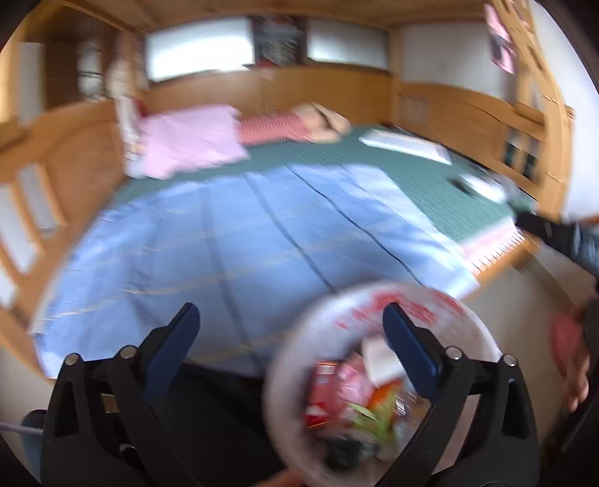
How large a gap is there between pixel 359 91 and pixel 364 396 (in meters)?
1.896

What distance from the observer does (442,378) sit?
5.6 centimetres

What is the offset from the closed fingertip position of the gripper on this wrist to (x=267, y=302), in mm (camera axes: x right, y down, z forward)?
(-36, 67, 239)

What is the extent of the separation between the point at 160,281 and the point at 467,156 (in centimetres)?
163.3

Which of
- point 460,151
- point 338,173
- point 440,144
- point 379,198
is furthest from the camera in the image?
point 440,144

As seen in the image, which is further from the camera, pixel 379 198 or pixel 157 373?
pixel 379 198

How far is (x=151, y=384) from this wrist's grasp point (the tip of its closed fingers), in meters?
0.089

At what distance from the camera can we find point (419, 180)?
0.758 meters

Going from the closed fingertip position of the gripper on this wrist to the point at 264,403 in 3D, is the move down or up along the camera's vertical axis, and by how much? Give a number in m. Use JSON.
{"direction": "down", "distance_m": 0.150}

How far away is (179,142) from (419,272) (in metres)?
1.072

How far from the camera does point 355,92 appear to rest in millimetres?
1471

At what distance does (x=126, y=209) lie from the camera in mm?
673

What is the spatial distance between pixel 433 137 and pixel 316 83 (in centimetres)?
92.9

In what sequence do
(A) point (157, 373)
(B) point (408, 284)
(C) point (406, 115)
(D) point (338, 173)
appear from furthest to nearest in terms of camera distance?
1. (C) point (406, 115)
2. (D) point (338, 173)
3. (B) point (408, 284)
4. (A) point (157, 373)

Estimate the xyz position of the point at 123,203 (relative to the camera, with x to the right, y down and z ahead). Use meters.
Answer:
(-0.661, -0.146, 0.731)

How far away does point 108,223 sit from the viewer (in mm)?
608

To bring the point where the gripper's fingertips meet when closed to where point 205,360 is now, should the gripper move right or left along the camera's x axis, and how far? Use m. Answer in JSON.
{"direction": "left", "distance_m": 0.122}

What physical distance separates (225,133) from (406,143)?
1.059 metres

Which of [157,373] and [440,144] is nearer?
[157,373]

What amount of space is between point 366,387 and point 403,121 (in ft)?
6.337

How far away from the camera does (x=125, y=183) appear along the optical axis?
0.917 meters

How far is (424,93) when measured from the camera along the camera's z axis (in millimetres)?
1207

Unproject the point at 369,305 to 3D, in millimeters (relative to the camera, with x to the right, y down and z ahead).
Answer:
(109, 89, 295)

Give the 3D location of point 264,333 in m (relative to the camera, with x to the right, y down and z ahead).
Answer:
(-0.039, 0.139, 0.324)

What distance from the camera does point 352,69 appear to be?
4.481 ft

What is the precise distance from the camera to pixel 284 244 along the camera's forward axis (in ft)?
1.595

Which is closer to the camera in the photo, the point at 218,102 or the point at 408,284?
the point at 408,284
